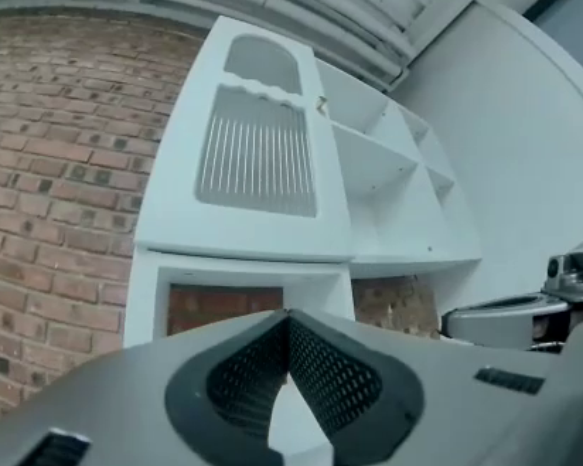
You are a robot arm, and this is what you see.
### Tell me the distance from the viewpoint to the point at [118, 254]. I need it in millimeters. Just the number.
438

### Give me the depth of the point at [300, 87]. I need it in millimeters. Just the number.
420

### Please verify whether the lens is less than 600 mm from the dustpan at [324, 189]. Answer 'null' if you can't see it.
null

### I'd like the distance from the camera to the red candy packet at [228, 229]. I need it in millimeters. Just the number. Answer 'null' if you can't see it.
null

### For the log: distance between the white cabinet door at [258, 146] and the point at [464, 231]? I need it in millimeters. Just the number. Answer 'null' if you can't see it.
824

